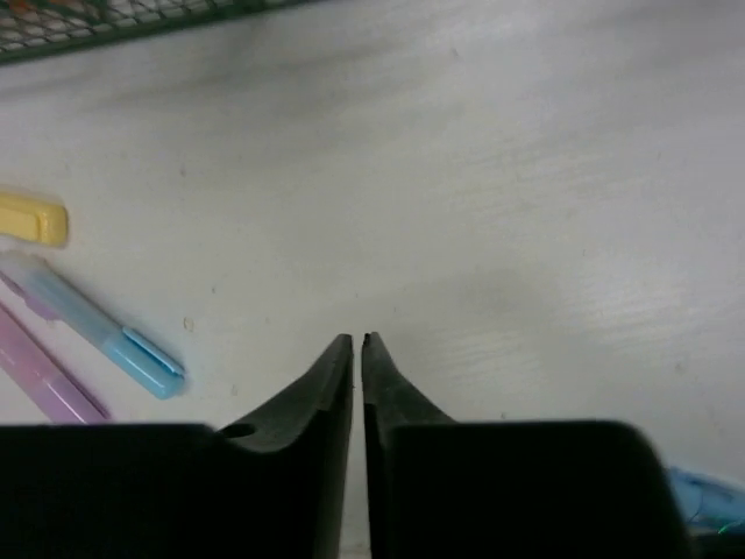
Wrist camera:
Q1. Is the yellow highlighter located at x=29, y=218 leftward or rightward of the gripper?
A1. In the photo, the yellow highlighter located at x=29, y=218 is found to the left of the gripper.

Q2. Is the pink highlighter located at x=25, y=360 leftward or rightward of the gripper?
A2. In the photo, the pink highlighter located at x=25, y=360 is found to the left of the gripper.

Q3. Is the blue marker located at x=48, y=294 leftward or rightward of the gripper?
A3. In the photo, the blue marker located at x=48, y=294 is found to the left of the gripper.

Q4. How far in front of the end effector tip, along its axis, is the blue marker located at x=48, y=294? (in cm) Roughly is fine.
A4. Along where the gripper points, the separation between its tips and the blue marker located at x=48, y=294 is 7 cm.

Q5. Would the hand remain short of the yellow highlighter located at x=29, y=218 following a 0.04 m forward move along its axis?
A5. Yes.

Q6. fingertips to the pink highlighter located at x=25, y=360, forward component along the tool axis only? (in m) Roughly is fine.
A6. The forward distance from the fingertips along the gripper's axis to the pink highlighter located at x=25, y=360 is 0.06 m.

